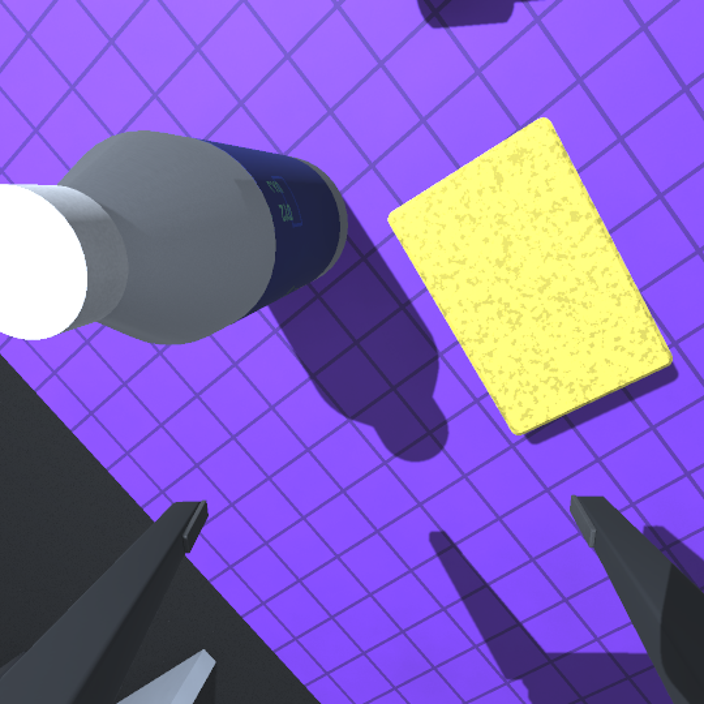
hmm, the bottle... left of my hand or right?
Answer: Left, judging by the image.
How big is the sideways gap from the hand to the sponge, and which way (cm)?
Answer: Roughly 6 centimetres right for the sponge.
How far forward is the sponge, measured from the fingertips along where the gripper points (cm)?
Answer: About 10 centimetres.
